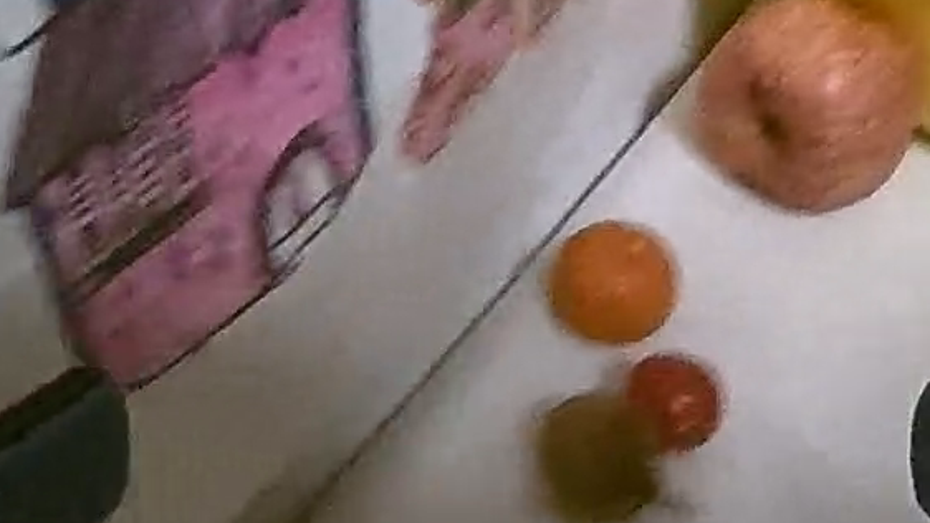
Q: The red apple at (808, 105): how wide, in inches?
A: 3
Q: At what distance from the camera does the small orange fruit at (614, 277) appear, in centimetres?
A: 31
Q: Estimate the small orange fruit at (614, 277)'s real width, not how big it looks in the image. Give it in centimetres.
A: 3
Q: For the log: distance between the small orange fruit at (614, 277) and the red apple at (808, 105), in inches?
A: 3
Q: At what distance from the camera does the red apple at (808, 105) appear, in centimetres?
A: 35
